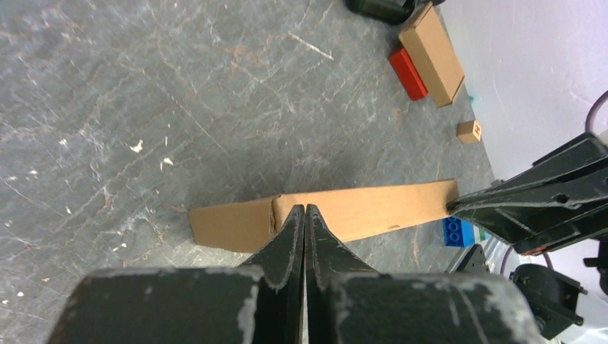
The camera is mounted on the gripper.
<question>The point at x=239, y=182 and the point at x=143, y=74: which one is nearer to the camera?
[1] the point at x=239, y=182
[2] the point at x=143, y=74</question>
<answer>[2]</answer>
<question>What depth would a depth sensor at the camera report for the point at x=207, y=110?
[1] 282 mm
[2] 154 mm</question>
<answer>[1]</answer>
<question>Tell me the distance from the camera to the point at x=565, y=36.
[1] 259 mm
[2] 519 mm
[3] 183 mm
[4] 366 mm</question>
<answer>[2]</answer>
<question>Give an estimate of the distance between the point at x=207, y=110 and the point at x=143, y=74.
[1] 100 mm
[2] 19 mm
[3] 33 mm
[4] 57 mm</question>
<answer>[4]</answer>
